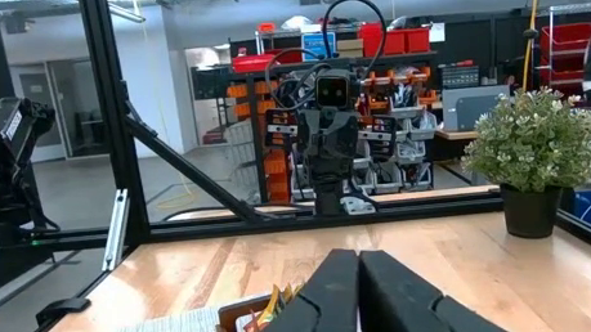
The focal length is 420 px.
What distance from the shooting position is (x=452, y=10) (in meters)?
4.585

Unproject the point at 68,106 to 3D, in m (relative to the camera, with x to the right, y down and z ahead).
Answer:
(-2.601, -0.683, 4.987)

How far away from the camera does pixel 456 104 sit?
83.03 inches

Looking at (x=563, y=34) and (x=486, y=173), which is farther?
(x=563, y=34)

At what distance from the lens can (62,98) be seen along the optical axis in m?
4.979

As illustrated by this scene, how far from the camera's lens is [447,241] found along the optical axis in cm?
63.4

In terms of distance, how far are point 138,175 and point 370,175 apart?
1617 millimetres

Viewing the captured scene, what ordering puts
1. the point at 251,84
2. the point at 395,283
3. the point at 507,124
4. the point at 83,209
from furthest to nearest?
the point at 83,209 → the point at 251,84 → the point at 507,124 → the point at 395,283

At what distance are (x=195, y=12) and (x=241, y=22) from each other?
54.1 centimetres

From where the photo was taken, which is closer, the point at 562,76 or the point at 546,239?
the point at 546,239

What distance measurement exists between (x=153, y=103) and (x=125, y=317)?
15.650ft

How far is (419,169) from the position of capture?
2148mm

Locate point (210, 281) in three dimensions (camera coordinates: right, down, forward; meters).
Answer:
(-0.119, 0.163, 0.592)

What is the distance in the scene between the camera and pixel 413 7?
4619mm

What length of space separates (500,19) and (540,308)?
13.609 ft

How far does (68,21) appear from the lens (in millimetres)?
4935

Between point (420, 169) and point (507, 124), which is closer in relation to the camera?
point (507, 124)

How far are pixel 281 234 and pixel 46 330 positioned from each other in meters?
0.372

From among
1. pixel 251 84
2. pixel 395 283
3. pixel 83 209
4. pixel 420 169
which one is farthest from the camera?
pixel 83 209

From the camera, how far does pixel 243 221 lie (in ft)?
2.563

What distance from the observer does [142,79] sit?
16.268 feet

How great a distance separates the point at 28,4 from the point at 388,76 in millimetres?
4574

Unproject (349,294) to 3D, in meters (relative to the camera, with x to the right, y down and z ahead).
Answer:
(0.010, 0.023, 0.074)
